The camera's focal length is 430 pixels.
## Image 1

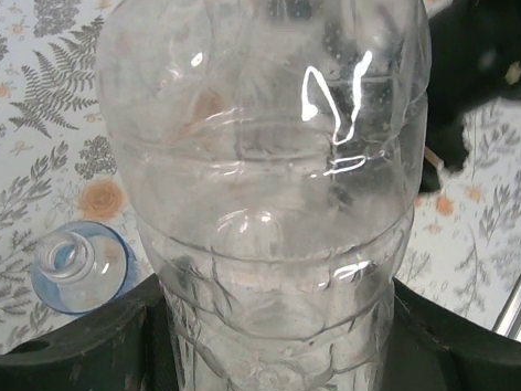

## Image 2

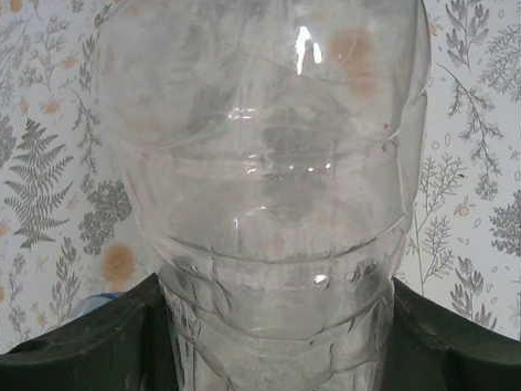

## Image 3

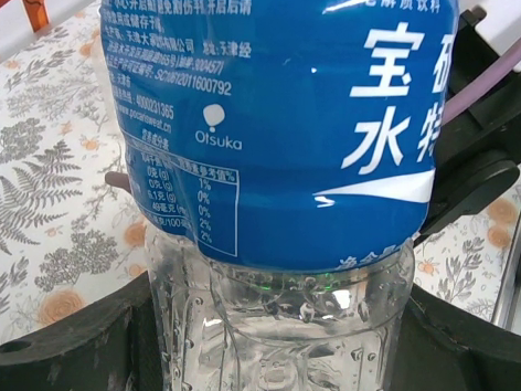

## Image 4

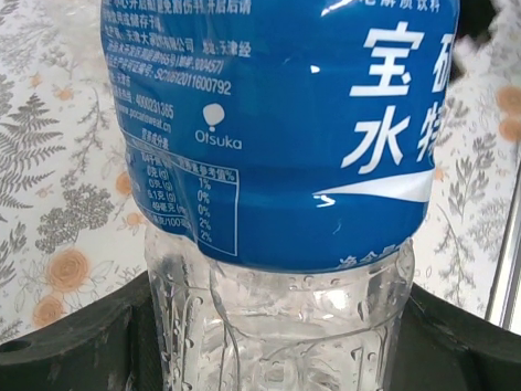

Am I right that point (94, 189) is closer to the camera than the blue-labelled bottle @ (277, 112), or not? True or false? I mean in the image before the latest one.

false

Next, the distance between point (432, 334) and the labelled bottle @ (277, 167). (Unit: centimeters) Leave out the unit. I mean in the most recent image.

4.7

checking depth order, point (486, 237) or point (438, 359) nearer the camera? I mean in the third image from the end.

point (438, 359)

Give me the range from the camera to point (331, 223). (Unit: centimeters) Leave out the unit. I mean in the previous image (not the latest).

6.6

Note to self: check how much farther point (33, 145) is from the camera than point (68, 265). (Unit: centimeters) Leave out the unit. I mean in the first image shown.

18.5

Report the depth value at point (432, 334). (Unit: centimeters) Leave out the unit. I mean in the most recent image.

8.1

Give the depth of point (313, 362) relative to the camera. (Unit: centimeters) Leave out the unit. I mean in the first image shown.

7.7

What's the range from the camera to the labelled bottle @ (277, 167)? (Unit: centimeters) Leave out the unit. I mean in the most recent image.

6.3

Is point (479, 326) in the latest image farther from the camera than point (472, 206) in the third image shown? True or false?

false

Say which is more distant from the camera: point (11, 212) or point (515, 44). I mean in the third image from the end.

point (11, 212)

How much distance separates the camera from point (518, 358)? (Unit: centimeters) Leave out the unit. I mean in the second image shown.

6.2

